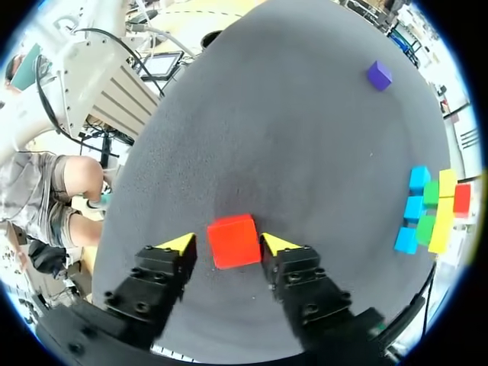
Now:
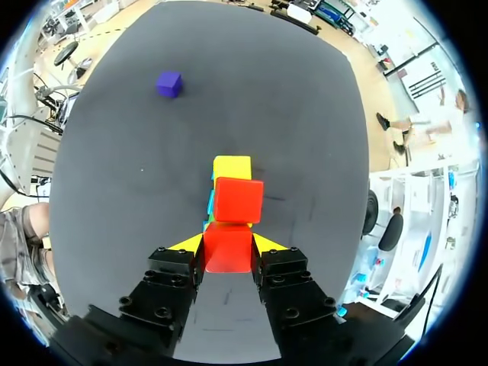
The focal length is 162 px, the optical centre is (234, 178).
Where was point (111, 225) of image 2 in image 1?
[318, 220]
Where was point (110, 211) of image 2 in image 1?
[323, 195]
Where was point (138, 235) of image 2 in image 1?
[354, 239]
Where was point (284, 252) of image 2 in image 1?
on the gripper
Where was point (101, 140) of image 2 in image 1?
[309, 81]
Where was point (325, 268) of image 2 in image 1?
[422, 284]
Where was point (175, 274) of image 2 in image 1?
on the gripper
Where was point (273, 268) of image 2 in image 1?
on the gripper
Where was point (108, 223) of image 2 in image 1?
[312, 217]
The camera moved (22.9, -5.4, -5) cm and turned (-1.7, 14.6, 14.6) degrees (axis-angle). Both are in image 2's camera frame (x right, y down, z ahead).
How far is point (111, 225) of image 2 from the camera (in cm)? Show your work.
Match in image 1: (318, 220)
Lens distortion: too large to triangulate
Depth by eye ~ 18.4 cm
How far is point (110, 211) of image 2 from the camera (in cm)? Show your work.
Match in image 1: (323, 195)
Lens distortion: too large to triangulate
Depth by eye ~ 18.6 cm
